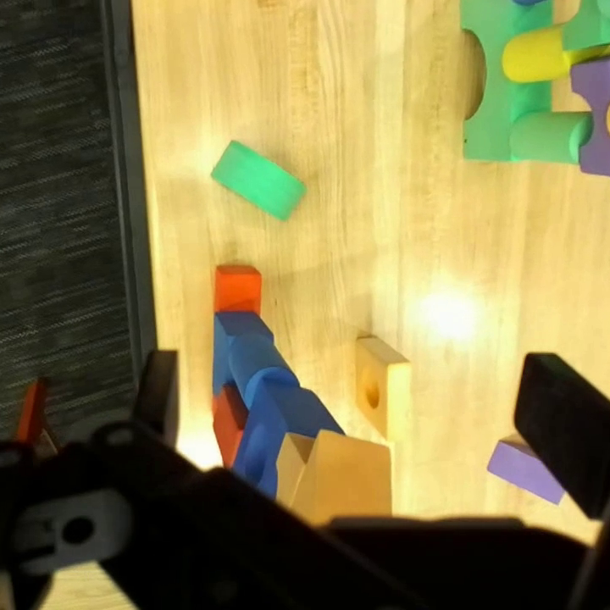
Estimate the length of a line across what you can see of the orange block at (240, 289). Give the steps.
True span ≈ 4.1 cm
Edges: (214, 288), (261, 290)
Span in pixels = √((261 - 214)² + (290 - 288)²) = 47 px
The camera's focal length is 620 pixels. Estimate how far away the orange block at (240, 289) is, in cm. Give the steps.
Depth = focal length × true span / span in pixels = 620 × 4.1 / 47 = 54.1 cm
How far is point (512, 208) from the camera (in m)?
0.62
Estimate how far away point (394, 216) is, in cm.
59.5
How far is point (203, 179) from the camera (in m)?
0.55
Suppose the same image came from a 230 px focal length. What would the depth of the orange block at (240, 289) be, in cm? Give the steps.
Depth = focal length × true span / span in pixels = 230 × 4.1 / 47 = 20.1 cm
